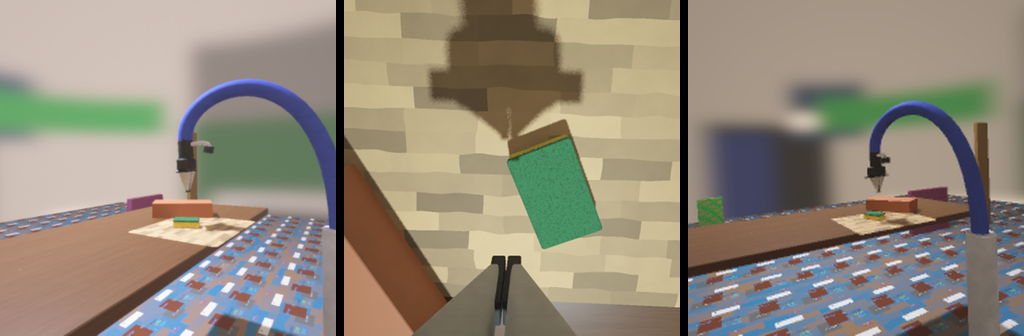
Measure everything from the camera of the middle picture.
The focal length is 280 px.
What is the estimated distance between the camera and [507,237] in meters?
0.27

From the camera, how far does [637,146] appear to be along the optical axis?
24.3cm

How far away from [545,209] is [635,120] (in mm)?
112

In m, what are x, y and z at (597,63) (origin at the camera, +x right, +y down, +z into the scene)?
(0.072, -0.089, 0.230)

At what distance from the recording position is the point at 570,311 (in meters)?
0.29

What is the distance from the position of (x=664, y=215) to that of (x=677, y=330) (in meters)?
0.13

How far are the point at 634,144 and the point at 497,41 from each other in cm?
14.9

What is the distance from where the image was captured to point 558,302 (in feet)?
0.93

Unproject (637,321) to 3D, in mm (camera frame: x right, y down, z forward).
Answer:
(132, 161, 283)

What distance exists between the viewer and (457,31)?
0.768 feet

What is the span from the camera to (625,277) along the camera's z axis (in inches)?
10.71

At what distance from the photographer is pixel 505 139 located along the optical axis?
0.25 metres

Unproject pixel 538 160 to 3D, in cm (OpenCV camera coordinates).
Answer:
(2.2, -0.6, 22.6)

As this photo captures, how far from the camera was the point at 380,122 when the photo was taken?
25.7 cm

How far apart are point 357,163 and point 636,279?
293 millimetres

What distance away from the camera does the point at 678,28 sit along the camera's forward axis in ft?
0.72
